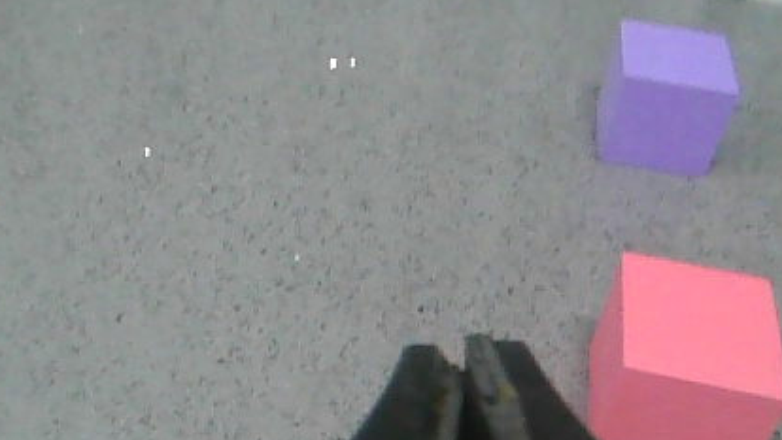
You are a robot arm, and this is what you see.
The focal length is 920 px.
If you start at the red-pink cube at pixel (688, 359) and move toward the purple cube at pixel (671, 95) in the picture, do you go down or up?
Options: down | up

up

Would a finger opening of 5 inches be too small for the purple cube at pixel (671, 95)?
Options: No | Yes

No

